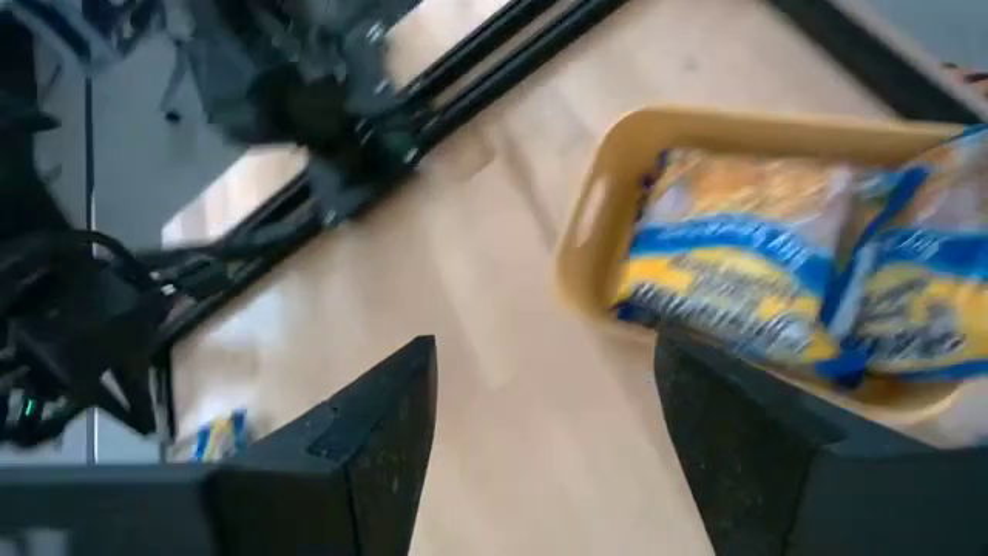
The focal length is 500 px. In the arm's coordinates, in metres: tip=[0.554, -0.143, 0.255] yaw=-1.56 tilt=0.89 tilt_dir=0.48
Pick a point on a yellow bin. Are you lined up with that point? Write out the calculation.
Yellow bin: at (595, 201)
Going straight down, the gripper lands at: (704, 446)
Offset right in the image ~ -0.036 m
Offset up in the image ~ 0.152 m
Image right, in the arm's axes = (cos(yaw), sin(yaw)) = (cos(-1.56), sin(-1.56)) = (0.011, -1.000)
Image up, in the arm's axes = (-sin(yaw), cos(yaw)) = (1.000, 0.011)
Move = offset right * image right + offset up * image up = -0.036 * (0.011, -1.000) + 0.152 * (1.000, 0.011) = (0.152, 0.038) m
Goal = tip + move = (0.554, -0.143) + (0.152, 0.038) = (0.706, -0.105) m
Length of the move = sqrt(0.152**2 + 0.038**2) = 0.157 m
Lined up (within 0.02 m)? 0.157 >= 0.02, so no
